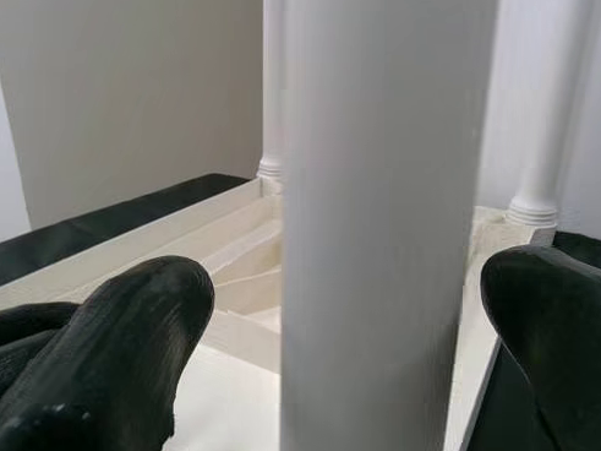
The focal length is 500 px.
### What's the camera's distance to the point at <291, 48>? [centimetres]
around 8.4 cm

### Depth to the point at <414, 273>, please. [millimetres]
around 84 mm

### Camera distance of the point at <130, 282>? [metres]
around 0.079 m

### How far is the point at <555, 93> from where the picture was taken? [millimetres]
around 462 mm

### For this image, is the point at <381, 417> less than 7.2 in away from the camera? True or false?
true

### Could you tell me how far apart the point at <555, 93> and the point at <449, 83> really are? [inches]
around 17.9 in

